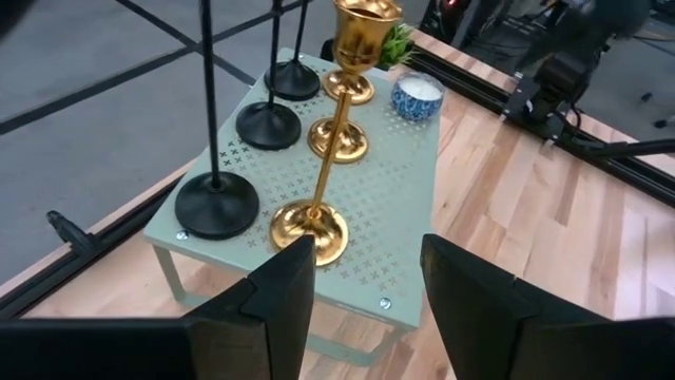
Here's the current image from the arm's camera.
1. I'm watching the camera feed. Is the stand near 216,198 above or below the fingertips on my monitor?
above
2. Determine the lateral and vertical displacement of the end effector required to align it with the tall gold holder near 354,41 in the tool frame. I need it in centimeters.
0.4 cm left / 6.6 cm up
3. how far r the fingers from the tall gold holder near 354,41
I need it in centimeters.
about 8.8 cm
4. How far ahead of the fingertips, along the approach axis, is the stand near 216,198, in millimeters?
about 161 mm
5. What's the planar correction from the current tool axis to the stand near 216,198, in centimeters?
11.0 cm left / 4.3 cm down
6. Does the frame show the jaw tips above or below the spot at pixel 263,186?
below
